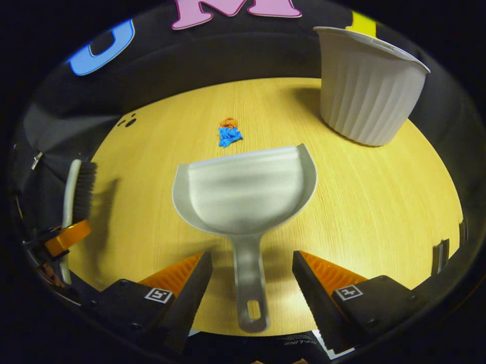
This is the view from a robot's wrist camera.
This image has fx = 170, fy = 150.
The dustpan seen at <244, 194> and the spot at <318, 229> are 11.3 centimetres apart.
From the camera's viewpoint, the closer of the dustpan seen at <244, 194> and the trash seen at <229, 133> is the dustpan.
The straight-line distance between the spot at <299, 85> and the bin seen at <365, 85> is 33.0 centimetres.
The z-distance from the camera to the bin seen at <365, 85> is 13.5 centimetres.
The z-distance from the camera to the spot at <313, 137> is 27.1 centimetres.
